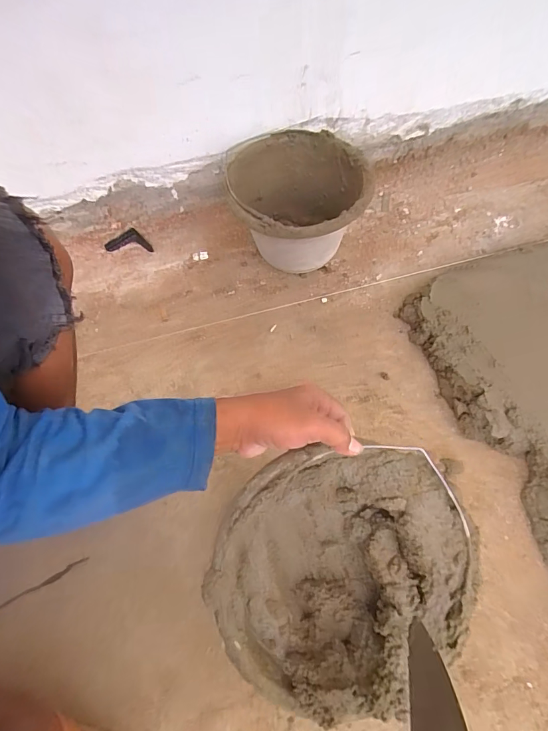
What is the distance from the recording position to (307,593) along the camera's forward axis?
1.354ft

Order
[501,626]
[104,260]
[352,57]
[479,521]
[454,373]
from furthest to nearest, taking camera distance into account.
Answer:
[104,260] → [352,57] → [454,373] → [479,521] → [501,626]

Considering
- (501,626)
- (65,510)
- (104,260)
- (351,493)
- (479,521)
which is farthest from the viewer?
(104,260)

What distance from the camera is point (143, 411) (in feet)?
1.067

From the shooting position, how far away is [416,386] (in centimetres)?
66.7

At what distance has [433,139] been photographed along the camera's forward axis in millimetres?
919

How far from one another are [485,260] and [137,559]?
78.1 centimetres

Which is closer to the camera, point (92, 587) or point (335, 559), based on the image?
point (335, 559)

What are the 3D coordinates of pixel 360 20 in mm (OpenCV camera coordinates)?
(151, -605, 680)

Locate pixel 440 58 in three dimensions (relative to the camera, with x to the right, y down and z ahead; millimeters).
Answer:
(345, -633, 801)

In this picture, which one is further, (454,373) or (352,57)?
(352,57)

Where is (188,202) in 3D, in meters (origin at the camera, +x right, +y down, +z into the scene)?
(-0.200, -0.385, 0.919)

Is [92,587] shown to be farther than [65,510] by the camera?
Yes

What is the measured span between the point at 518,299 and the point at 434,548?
1.672 ft

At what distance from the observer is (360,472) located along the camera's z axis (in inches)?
15.10

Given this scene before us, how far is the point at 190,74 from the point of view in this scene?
0.693 meters

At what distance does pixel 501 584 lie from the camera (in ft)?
1.713

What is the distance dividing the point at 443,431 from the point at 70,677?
2.002ft

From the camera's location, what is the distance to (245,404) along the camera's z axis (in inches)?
13.23

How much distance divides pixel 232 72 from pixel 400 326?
1.849 feet

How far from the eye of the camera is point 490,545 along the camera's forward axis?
545 mm

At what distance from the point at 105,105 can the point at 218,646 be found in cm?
90.6

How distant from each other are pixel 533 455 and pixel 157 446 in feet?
1.820
